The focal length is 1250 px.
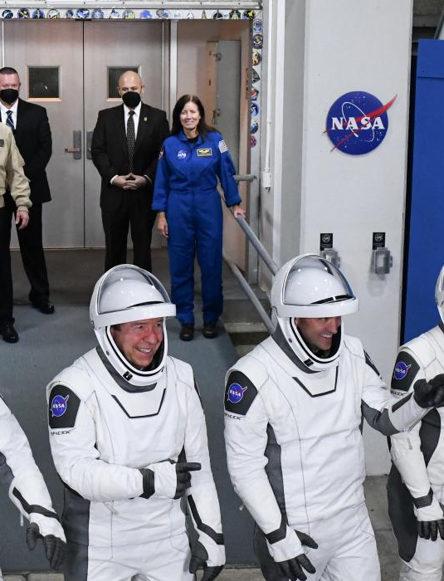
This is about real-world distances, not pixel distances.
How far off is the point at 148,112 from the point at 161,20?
2620 mm

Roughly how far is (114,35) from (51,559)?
26.9ft

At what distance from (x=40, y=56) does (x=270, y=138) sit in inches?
107

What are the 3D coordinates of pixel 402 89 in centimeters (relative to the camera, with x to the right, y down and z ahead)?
(107, -120, 763)

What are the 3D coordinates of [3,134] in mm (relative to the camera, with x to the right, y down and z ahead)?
(-1415, -1014, 8137)

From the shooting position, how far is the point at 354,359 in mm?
4891

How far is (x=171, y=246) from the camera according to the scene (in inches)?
332

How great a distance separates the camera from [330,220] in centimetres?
765

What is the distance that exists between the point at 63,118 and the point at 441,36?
13.9 feet

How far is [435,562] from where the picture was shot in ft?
16.8

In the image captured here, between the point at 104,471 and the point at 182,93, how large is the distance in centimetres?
781

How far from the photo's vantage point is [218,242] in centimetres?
843

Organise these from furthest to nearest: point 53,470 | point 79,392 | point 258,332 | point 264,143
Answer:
point 264,143 > point 258,332 > point 53,470 > point 79,392

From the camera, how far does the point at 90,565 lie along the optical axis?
14.6ft

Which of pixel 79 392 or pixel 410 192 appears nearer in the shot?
pixel 79 392

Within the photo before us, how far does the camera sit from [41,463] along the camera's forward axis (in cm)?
730

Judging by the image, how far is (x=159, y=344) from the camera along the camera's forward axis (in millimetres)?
4487

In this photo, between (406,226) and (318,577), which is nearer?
(318,577)

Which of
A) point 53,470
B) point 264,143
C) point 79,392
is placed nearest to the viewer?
point 79,392

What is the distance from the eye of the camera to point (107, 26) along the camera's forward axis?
1171 cm

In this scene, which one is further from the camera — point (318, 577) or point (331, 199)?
point (331, 199)

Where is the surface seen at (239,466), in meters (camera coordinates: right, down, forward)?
(0.07, 0.66, 4.65)

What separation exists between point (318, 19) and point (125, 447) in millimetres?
3831
